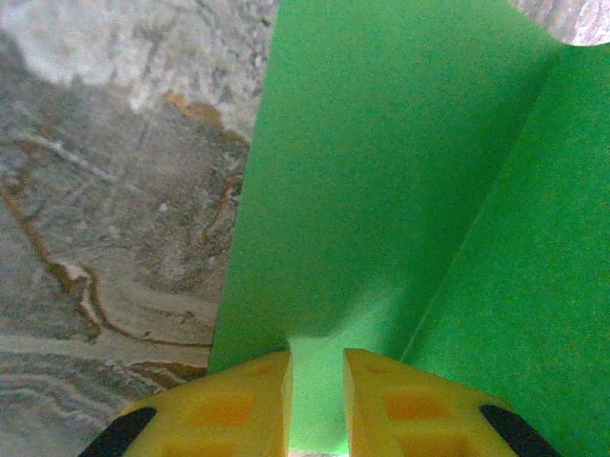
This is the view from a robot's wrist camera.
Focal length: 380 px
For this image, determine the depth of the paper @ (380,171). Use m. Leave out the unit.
0.070
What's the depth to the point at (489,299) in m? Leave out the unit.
0.078
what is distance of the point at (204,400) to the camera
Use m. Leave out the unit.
0.068
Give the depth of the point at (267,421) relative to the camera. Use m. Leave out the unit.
0.059
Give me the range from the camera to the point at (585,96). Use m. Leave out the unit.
0.072
